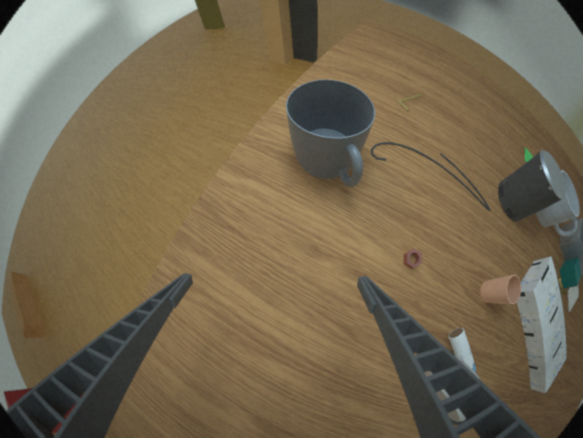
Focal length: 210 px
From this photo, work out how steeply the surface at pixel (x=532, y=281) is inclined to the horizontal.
Approx. 89 deg.
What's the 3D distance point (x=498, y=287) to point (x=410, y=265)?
Approx. 0.128 m.
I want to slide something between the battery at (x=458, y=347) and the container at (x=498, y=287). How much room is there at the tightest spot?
Approx. 0.054 m.
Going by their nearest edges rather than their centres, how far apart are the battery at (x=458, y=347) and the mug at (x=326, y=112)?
Approx. 0.211 m.
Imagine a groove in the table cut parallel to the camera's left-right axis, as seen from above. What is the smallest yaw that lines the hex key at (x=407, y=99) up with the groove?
Approx. 29 deg.
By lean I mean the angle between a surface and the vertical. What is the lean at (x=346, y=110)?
Approx. 3 deg.
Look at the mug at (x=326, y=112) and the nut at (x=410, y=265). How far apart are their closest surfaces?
Approx. 0.094 m.
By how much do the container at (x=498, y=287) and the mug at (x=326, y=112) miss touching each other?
Approx. 0.216 m.
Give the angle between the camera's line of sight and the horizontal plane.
Approx. 72 deg.
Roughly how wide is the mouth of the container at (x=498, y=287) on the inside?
Approx. 0.033 m.
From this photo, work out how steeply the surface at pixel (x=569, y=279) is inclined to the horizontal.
Approx. 90 deg.
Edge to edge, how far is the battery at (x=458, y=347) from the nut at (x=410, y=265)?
Approx. 0.102 m.
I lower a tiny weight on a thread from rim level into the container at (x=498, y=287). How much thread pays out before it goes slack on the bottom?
Approx. 0.049 m.
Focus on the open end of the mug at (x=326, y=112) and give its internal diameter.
Approx. 0.085 m.
